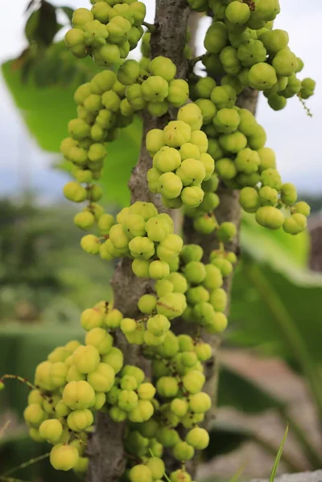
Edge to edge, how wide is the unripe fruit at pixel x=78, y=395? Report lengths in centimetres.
2.1 centimetres.

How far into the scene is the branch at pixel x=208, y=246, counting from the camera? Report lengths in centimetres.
65.7 centimetres.

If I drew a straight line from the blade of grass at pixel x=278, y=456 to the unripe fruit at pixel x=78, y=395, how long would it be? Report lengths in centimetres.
13.7 centimetres.

